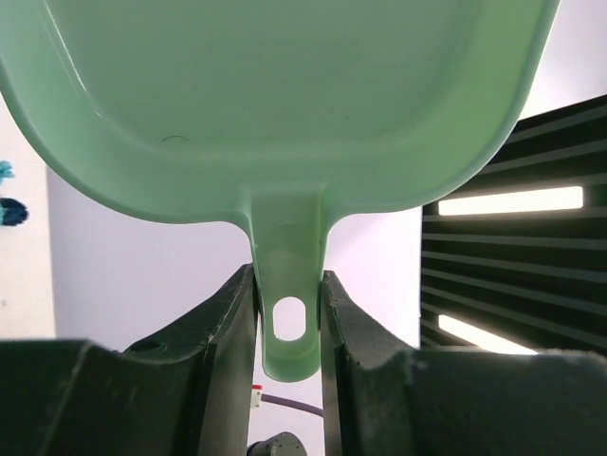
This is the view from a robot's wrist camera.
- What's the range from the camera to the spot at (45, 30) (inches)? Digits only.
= 4.2
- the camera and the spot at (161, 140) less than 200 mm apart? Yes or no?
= yes
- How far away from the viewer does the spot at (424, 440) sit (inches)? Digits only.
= 1.1
